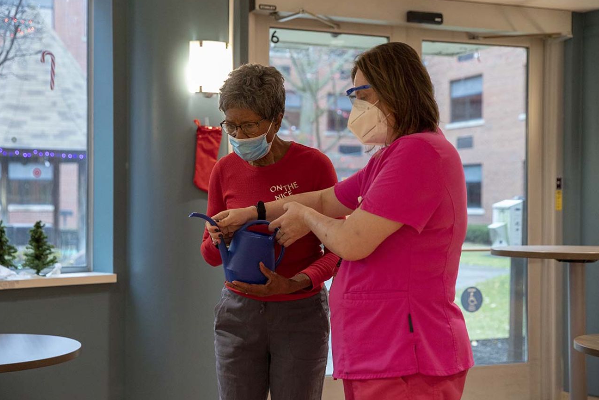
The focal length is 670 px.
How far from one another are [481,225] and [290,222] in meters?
2.79

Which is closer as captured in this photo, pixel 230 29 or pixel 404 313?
pixel 404 313

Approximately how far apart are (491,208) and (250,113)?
2.70m

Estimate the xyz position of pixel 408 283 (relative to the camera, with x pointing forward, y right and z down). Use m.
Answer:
(1.31, 0.21, 0.16)

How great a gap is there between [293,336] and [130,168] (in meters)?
1.79

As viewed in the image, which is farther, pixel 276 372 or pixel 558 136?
pixel 558 136

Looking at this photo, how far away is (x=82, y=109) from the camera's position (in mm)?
3309

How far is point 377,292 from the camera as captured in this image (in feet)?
4.36

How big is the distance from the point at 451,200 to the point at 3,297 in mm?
2300

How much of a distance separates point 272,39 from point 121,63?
829 mm

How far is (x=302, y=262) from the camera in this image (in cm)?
174

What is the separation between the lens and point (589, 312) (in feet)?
13.3

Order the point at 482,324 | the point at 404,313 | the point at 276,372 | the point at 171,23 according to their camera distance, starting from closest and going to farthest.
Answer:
1. the point at 404,313
2. the point at 276,372
3. the point at 171,23
4. the point at 482,324

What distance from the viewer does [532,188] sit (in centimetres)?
410

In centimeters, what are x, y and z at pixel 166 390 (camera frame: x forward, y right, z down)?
(311, -62, 88)

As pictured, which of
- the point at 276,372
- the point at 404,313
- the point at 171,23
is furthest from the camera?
the point at 171,23

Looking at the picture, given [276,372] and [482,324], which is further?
[482,324]

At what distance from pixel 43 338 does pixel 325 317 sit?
1082mm

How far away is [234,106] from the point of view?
5.68 ft

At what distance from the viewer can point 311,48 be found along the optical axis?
12.0 feet

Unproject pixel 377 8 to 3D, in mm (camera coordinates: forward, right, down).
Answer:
(3641, 426, -1042)

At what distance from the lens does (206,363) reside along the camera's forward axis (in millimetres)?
3136

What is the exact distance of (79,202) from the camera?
3300 mm
